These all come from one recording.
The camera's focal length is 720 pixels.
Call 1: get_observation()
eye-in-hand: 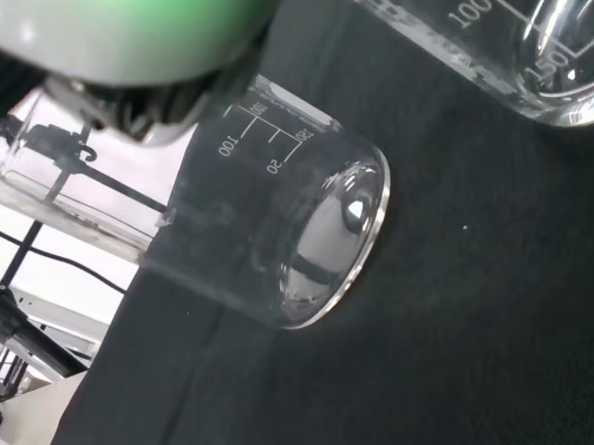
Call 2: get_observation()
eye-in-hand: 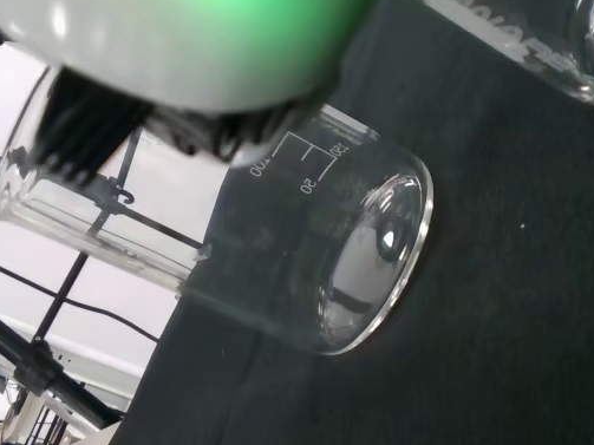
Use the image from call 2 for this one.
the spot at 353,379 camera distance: 18.8 cm
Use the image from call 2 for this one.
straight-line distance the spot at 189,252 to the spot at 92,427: 47.3 cm
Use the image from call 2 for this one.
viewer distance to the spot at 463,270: 16.3 cm
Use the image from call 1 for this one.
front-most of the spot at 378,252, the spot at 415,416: the spot at 415,416
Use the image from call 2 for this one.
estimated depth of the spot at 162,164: 19.1 cm
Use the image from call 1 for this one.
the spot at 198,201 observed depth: 22.2 cm
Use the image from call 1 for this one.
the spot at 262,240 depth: 23.6 cm
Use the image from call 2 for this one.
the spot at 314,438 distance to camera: 19.4 cm
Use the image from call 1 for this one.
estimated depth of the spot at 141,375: 36.7 cm
